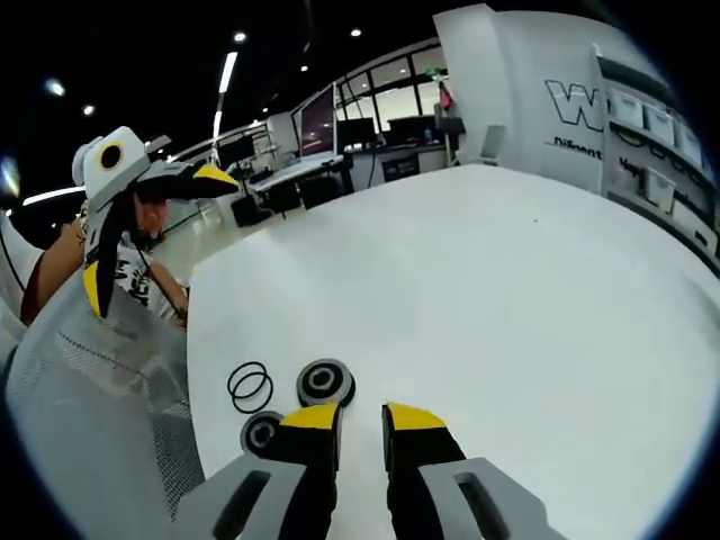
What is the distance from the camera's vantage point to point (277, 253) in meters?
0.403

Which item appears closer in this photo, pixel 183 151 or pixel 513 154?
pixel 513 154

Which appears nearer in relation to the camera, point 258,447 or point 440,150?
point 258,447

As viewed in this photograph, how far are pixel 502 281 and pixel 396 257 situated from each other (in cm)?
14.3

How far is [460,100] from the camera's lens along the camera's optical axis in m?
1.648

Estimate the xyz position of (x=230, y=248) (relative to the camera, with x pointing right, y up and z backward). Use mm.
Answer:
(-314, 92, -496)

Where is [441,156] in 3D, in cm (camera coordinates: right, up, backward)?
(79.3, 131.6, -205.5)

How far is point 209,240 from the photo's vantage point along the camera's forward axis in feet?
9.898

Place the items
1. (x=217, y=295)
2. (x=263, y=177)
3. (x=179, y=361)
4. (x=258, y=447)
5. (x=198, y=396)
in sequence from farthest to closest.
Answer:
(x=263, y=177) > (x=217, y=295) > (x=179, y=361) > (x=198, y=396) > (x=258, y=447)

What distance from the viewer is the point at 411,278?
0.273 m

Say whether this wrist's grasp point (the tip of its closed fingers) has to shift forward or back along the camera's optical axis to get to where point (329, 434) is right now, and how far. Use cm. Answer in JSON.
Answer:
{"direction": "back", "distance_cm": 5.1}

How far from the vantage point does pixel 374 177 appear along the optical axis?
75.54 inches

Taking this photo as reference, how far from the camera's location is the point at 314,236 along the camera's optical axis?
1.424ft

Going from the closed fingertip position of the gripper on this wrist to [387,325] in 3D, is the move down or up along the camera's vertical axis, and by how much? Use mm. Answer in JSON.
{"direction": "up", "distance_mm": 26}

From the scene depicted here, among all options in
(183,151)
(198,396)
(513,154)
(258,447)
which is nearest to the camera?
(258,447)

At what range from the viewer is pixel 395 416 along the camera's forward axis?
0.090 meters

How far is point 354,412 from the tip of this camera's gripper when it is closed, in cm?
4.2

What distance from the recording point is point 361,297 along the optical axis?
0.856ft

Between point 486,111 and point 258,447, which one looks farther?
point 486,111

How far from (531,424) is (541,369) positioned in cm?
5.0

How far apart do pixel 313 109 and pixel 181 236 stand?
14.865 feet

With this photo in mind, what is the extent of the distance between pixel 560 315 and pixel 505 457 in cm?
15.6

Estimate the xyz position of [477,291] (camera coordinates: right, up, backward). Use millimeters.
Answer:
(122, -5, -233)

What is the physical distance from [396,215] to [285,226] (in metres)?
0.259

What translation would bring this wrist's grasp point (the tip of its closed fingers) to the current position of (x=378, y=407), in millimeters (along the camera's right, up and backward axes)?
(7, -24, -29)

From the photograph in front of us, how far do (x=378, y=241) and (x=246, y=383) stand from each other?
0.273 metres

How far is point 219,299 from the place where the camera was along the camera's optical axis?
1.031 ft
